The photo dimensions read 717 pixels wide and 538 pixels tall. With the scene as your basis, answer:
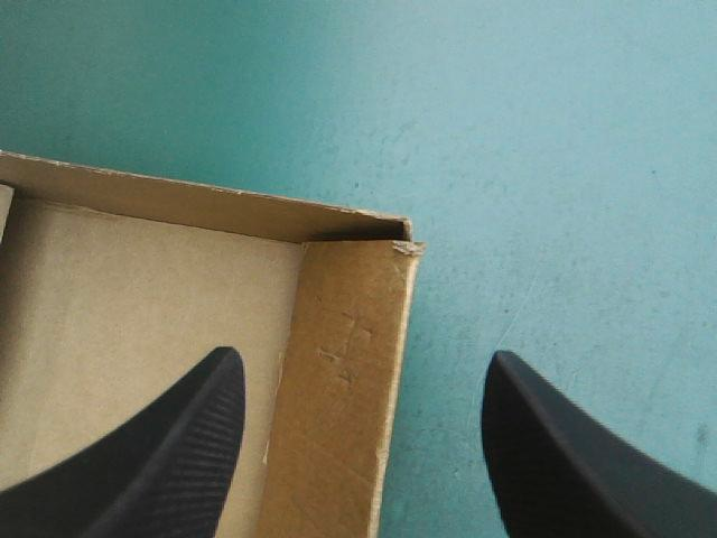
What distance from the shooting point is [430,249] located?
314mm

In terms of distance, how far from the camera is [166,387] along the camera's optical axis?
0.295 metres

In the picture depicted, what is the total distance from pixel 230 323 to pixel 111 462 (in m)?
0.230

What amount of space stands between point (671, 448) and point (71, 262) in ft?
1.097

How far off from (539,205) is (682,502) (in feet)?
0.860

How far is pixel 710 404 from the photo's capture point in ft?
0.976

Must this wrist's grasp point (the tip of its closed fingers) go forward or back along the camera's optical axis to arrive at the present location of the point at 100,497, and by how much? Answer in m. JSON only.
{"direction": "back", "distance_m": 0.056}

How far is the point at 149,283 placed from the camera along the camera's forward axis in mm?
302

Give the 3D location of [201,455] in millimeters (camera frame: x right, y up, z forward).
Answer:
(-26, -36, 93)

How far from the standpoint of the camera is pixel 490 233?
0.315 metres

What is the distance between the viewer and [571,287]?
1.014ft

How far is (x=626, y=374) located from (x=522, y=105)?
160mm

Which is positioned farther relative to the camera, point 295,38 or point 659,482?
point 295,38

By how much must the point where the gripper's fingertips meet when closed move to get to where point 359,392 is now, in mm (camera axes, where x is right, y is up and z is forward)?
(-1, -27, 94)

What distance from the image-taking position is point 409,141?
0.323m

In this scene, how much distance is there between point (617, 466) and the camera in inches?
3.02

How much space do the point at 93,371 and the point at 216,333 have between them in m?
0.065

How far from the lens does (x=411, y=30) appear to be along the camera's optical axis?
33.3cm

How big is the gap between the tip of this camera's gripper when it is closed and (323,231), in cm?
13.9

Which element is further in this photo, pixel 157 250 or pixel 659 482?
pixel 157 250

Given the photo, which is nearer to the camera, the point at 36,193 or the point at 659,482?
the point at 659,482

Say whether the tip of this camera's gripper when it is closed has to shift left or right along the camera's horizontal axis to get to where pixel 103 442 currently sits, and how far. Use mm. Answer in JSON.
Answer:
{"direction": "left", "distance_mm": 38}

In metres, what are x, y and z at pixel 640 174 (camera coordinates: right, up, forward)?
(0.161, 0.039, 0.317)

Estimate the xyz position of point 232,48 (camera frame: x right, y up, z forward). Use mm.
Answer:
(-75, 117, 335)

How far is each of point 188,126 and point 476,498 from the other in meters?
0.263
